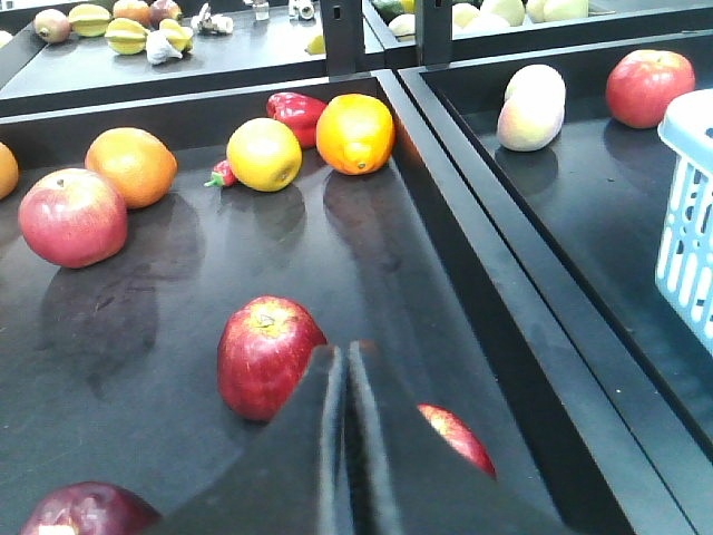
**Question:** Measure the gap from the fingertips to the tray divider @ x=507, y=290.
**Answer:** 27.4 centimetres

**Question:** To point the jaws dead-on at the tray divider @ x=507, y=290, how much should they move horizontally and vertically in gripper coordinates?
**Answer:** 11.5 centimetres to the right / 9.4 centimetres down

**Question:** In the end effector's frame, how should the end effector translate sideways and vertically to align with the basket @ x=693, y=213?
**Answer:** 24.7 centimetres to the right / 4.9 centimetres down

